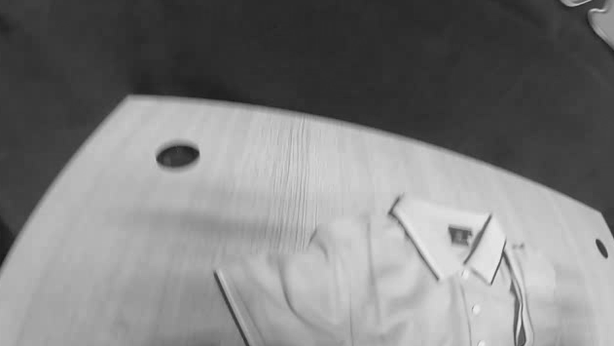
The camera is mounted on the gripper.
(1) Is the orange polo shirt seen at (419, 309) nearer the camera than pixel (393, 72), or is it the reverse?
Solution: the orange polo shirt seen at (419, 309)
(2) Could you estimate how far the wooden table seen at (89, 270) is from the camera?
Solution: approximately 8.3 inches
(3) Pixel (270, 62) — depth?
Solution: approximately 15.9 inches
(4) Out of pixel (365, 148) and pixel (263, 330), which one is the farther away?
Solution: pixel (365, 148)
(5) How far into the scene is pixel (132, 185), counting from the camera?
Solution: approximately 12.1 inches
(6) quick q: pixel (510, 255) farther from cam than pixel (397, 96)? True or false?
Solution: false
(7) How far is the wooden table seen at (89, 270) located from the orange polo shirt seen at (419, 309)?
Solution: approximately 12.0 inches
